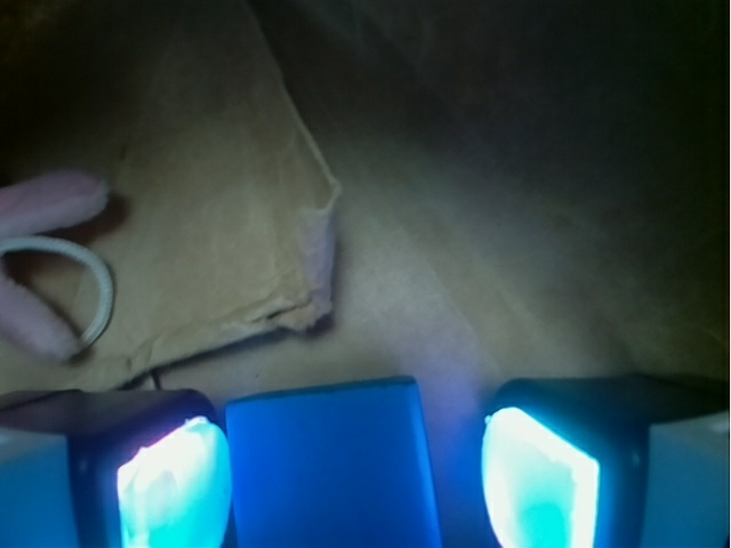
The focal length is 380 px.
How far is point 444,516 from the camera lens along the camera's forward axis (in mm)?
65

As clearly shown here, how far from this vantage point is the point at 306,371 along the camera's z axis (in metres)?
0.072

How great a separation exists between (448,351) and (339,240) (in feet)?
0.097

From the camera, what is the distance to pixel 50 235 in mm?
75

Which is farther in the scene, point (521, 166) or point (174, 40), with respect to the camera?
point (174, 40)

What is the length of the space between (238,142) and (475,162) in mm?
48

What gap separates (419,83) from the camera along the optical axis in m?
0.072

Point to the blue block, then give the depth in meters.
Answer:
[332,468], 0.056 meters

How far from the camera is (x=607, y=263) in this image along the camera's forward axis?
6.1cm

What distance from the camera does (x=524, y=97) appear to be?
0.200ft

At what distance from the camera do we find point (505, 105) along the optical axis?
6.4 centimetres

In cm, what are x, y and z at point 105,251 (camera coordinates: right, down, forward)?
(-5.1, -0.6, 7.7)

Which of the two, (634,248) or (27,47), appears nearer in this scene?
(634,248)

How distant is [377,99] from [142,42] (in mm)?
61

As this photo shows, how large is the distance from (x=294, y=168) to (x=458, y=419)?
0.185 feet

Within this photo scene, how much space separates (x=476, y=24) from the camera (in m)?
0.061

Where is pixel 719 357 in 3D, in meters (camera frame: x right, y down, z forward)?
(0.060, 0.013, 0.055)

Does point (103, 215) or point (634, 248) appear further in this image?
point (103, 215)
